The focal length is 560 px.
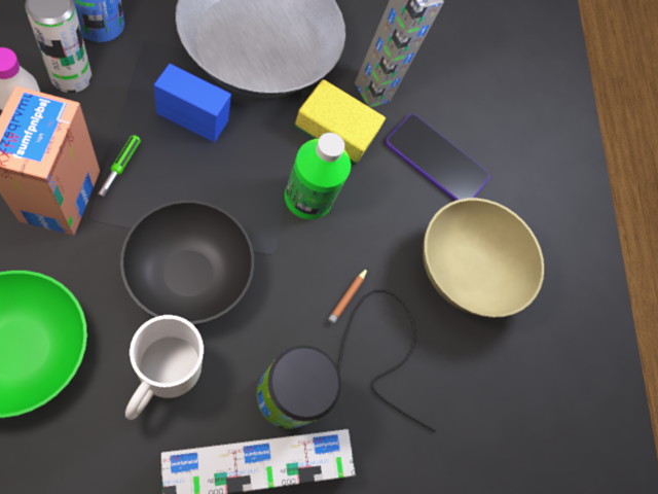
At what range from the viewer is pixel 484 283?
2.504ft

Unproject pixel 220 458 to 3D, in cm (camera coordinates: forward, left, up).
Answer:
(57.9, 11.3, -21.9)

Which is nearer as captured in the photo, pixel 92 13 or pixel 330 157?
pixel 330 157

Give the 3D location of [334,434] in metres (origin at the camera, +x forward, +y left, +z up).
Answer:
(0.615, -0.006, -0.204)

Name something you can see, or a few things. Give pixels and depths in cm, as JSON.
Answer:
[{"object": "screwdriver", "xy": [121, 162], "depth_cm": 69.7}, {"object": "can", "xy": [298, 387], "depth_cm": 55.1}, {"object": "mug", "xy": [165, 360], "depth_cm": 63.3}]

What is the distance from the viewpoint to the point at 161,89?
694mm

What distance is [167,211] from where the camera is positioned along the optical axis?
2.165ft

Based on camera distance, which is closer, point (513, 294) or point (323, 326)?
point (323, 326)

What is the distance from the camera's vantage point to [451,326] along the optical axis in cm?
73.4

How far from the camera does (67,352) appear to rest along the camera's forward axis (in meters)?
0.604

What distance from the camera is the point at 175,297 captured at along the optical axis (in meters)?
0.660

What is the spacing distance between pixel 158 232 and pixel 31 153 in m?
0.174

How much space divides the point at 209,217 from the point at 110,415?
0.251m

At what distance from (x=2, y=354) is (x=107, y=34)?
0.445 meters

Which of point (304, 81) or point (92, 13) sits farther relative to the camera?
point (304, 81)

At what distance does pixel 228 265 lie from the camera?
68.4 cm

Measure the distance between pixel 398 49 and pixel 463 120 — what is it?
7.53 inches

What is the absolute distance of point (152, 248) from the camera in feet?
2.190
